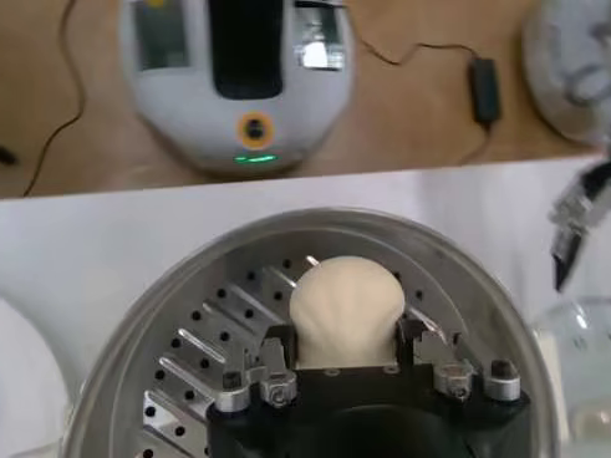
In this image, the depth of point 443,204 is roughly 0.508 m.
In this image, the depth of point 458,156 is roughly 1.347 m.
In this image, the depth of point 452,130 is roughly 1.353 m.
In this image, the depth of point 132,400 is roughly 0.279 m.
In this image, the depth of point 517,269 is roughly 0.522 m.
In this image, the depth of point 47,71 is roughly 1.110 m.
